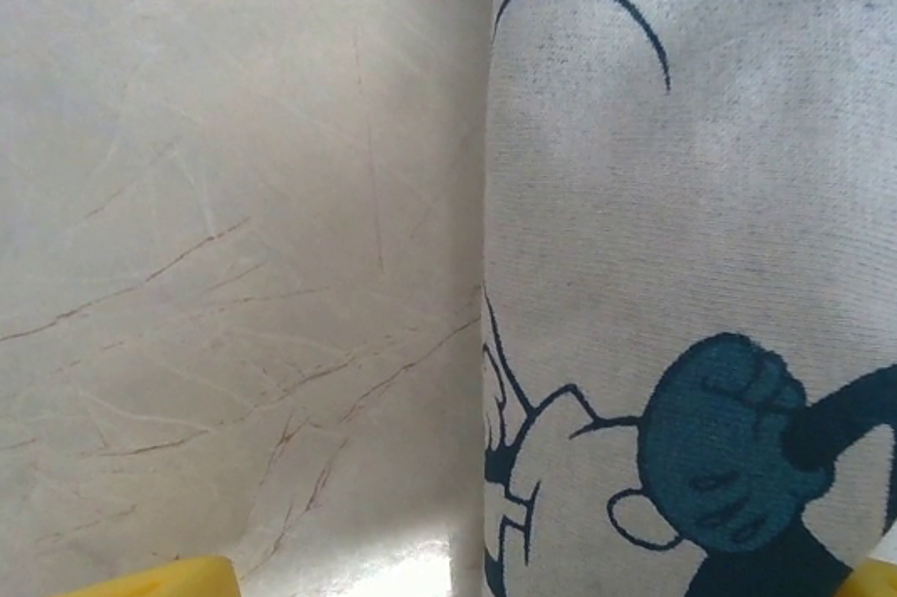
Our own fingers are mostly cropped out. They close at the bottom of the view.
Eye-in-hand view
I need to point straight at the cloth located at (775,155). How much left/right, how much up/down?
27 mm to the right, then 60 mm up.
